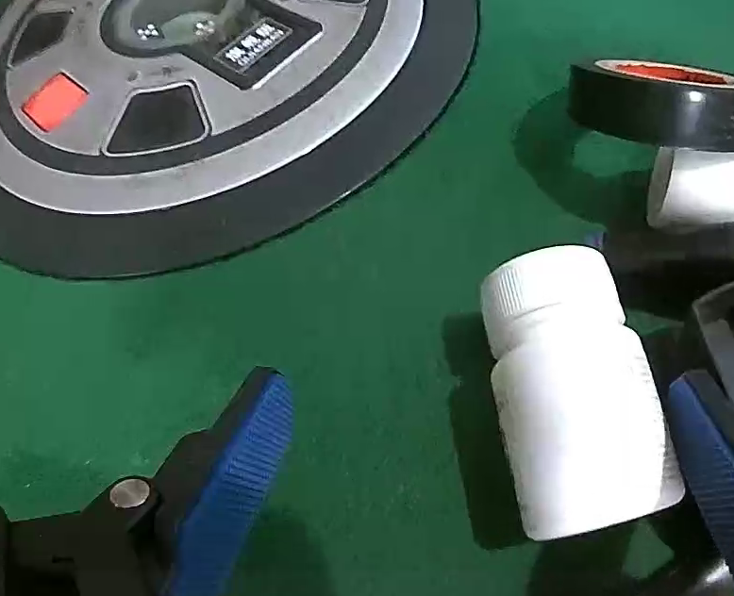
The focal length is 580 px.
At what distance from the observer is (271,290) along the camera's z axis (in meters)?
0.15

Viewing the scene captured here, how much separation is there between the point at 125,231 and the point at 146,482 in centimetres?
9.6

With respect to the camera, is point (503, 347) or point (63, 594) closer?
point (63, 594)

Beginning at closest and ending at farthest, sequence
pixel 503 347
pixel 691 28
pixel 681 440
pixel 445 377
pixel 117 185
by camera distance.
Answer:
pixel 681 440 < pixel 503 347 < pixel 445 377 < pixel 117 185 < pixel 691 28

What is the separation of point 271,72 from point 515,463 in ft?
0.47

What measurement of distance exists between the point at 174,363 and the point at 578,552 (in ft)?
0.35

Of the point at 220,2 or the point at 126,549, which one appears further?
the point at 220,2

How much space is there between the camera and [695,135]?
0.12m

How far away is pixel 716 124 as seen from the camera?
0.399ft

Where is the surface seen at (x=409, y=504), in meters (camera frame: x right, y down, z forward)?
(0.008, 0.047, 0.126)

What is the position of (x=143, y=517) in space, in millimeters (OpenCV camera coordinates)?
(-33, 32, 76)

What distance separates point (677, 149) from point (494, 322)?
7.2 centimetres

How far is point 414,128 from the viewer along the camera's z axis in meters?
0.17

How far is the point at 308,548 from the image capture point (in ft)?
0.40

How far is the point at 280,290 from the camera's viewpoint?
0.491 ft

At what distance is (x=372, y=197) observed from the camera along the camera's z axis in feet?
0.53

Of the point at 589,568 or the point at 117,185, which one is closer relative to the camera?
the point at 589,568

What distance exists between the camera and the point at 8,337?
14.5 centimetres

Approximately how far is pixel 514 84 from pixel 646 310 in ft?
0.30

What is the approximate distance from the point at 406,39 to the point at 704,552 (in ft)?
0.60

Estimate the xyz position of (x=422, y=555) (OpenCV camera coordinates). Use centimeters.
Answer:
(1.0, 5.8, 12.1)

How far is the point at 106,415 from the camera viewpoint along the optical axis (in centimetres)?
13.6

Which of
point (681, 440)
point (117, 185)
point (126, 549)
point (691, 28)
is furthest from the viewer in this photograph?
point (691, 28)
